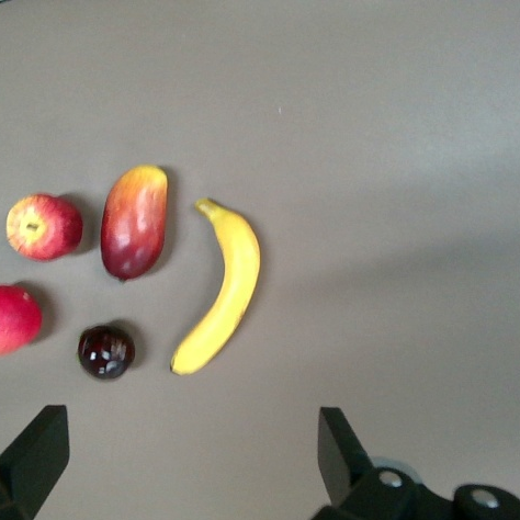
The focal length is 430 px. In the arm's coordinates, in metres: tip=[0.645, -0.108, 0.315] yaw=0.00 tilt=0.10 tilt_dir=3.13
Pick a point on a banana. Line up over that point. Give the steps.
Banana: at (225, 291)
Spot straight below the gripper: (236, 305)
Offset right in the image ~ -0.011 m
Offset up in the image ~ 0.015 m
Image right, in the arm's axes = (cos(yaw), sin(yaw)) = (cos(0.00), sin(0.00)) = (1.000, 0.000)
Image up, in the arm's axes = (-sin(yaw), cos(yaw)) = (0.000, 1.000)
Move = offset right * image right + offset up * image up = -0.011 * (1.000, 0.000) + 0.015 * (0.000, 1.000) = (-0.011, 0.015) m
Goal = tip + move = (0.645, -0.108) + (-0.011, 0.015) = (0.634, -0.093) m
Length of the move = sqrt((-0.011)**2 + 0.015**2) = 0.019 m
Already lined up (within 0.02 m)? 0.019 < 0.02, so yes
